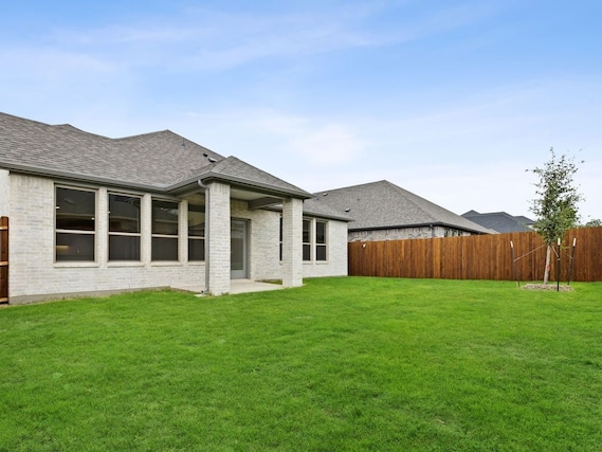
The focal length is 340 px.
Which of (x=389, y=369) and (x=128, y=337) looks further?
(x=128, y=337)

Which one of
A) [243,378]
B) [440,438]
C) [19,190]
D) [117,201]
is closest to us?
[440,438]

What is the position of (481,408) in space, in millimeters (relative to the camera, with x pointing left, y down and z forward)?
(-1490, 1501, 2821)

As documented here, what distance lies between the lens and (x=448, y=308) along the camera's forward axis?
23.1 ft

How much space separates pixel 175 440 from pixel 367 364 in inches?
85.4

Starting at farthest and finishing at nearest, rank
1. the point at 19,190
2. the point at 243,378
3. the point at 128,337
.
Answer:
the point at 19,190 → the point at 128,337 → the point at 243,378

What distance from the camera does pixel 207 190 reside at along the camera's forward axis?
924 centimetres

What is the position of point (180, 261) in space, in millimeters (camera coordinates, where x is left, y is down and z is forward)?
(3837, 1145, 10726)

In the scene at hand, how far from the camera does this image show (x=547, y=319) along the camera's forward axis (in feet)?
19.8

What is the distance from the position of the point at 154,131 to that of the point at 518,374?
14.2 metres

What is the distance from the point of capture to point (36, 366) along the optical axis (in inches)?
154

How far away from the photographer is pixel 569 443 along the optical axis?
235 centimetres

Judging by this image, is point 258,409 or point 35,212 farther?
point 35,212

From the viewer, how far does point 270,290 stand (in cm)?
1014

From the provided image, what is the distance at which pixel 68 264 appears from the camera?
848cm

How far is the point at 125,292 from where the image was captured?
937 cm

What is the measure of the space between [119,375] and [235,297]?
5084 millimetres

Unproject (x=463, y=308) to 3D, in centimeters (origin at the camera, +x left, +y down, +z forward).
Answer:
(-335, 170, 703)

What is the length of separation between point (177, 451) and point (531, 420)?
264 cm

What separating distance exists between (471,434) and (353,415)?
2.80 feet

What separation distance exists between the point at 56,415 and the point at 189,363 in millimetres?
1362

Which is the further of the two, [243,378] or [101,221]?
[101,221]

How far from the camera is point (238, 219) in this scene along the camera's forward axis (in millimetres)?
12795
